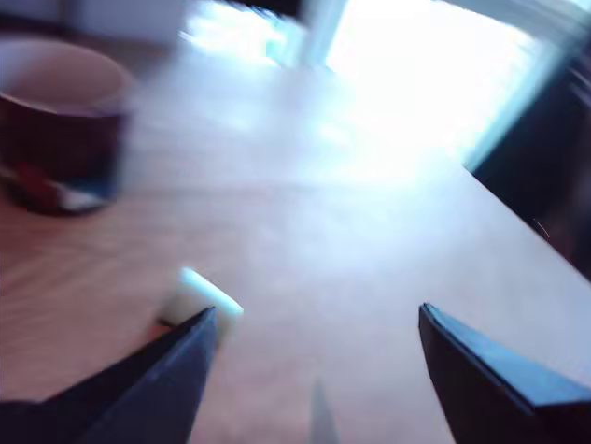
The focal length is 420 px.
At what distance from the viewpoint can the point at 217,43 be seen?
0.590 metres

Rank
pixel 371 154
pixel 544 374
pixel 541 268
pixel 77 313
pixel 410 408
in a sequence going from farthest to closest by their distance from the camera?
pixel 371 154 → pixel 541 268 → pixel 410 408 → pixel 77 313 → pixel 544 374

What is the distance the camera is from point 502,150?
110.5 centimetres

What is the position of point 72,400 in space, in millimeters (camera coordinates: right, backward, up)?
(-41, -78, -33)

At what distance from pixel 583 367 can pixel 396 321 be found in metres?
0.169

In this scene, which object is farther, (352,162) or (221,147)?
(352,162)

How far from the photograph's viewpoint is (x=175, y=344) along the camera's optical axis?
0.344 ft

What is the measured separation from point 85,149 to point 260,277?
0.435 feet

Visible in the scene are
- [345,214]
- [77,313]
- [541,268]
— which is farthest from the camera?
[541,268]

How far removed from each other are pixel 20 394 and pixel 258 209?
19.9 cm

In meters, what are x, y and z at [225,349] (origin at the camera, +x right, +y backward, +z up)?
(-0.039, -0.238, -0.071)

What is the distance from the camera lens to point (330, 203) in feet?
1.266

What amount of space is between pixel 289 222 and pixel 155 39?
1.081 ft

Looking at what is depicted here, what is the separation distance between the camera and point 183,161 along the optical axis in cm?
35.4

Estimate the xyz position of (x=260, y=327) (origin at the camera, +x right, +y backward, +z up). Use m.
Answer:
(-0.021, -0.257, -0.064)

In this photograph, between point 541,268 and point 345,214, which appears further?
point 541,268

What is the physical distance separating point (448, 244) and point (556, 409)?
1.162ft

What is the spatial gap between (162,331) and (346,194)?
230mm

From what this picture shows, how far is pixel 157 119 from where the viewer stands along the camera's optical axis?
1.270 feet

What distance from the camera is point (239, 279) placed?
280 millimetres

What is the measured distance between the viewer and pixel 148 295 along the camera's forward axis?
9.68 inches

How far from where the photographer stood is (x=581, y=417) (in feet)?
0.210
